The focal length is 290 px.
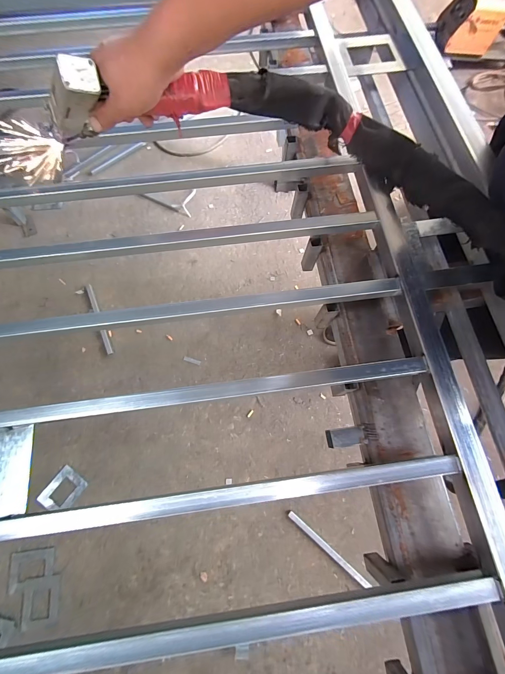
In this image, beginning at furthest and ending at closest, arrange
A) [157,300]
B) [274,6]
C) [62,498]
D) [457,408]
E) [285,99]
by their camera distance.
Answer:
[157,300], [62,498], [285,99], [457,408], [274,6]

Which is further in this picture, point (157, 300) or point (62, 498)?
point (157, 300)

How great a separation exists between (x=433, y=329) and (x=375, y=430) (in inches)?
6.27

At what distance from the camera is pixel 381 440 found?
0.41m

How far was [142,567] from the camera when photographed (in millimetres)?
1062

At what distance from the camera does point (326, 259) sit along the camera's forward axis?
1.616 feet

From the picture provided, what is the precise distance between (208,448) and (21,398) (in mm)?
762

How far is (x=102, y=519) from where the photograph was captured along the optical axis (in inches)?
12.38

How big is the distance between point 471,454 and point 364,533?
94.2 centimetres

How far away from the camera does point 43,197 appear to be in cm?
46.4

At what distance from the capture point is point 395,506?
37.9 cm

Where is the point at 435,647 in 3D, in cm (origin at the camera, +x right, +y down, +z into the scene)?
(21.3, 36.1, 33.3)

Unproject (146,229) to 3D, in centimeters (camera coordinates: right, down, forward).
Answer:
(-55.3, -56.1, 148.7)

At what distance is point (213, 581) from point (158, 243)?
1156mm

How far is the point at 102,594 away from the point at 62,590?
14.4 centimetres

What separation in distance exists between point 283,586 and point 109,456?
0.79m

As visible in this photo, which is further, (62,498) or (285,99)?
(62,498)

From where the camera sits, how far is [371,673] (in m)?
0.95

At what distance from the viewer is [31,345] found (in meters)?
1.23

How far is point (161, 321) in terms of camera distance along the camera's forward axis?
1.27 m

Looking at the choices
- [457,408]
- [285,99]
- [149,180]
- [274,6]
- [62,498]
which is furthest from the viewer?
[62,498]

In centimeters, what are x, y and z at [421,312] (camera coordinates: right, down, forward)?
(22.9, -3.2, 38.6)

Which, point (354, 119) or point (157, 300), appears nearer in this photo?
point (354, 119)
